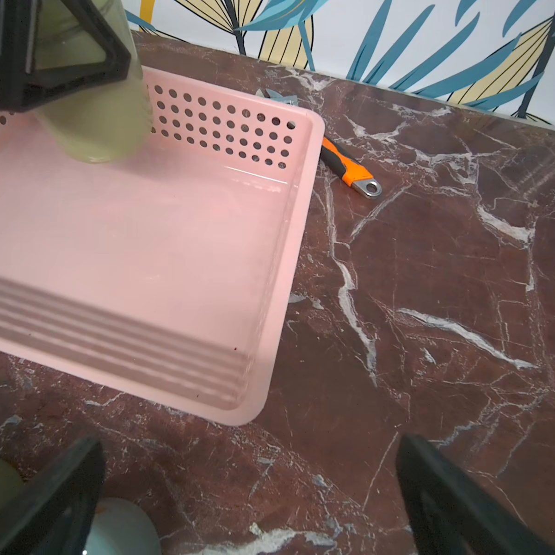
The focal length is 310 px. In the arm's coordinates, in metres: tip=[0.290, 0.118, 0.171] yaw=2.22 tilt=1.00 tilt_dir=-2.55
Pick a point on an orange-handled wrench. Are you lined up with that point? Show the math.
Orange-handled wrench: pixel (336, 157)
Where the gripper would land if it went straight down: (229, 463)
Offset right in the picture ≈ 0.110 m
Offset up in the picture ≈ 0.291 m
Picture right, in the arm's axes = (cos(yaw), sin(yaw)) = (cos(2.22), sin(2.22)) = (-0.605, 0.797)
Picture up, in the arm's axes = (-sin(yaw), cos(yaw)) = (-0.797, -0.605)
Move = offset right × picture right + offset up × picture up = 0.110 × (-0.605, 0.797) + 0.291 × (-0.797, -0.605) = (-0.298, -0.088) m
New position = tip + move = (0.290, 0.118) + (-0.298, -0.088) = (-0.008, 0.030) m
Length of the move = √((-0.298)² + (-0.088)²) = 0.311 m
Lined up (within 0.02 m)? 0.311 ≥ 0.02, so no
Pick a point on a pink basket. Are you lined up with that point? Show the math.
Pink basket: pixel (120, 272)
Where the gripper would land if it went straight down: (229, 463)
Offset right in the picture ≈ -0.108 m
Offset up in the picture ≈ 0.142 m
Picture right, in the arm's axes = (cos(yaw), sin(yaw)) = (cos(2.22), sin(2.22)) = (-0.605, 0.797)
Picture up, in the arm's axes = (-sin(yaw), cos(yaw)) = (-0.797, -0.605)
Move = offset right × picture right + offset up × picture up = -0.108 × (-0.605, 0.797) + 0.142 × (-0.797, -0.605) = (-0.048, -0.172) m
New position = tip + move = (0.290, 0.118) + (-0.048, -0.172) = (0.242, -0.054) m
Length of the move = √((-0.048)² + (-0.172)²) = 0.179 m
Lined up (within 0.02 m)? 0.179 ≥ 0.02, so no
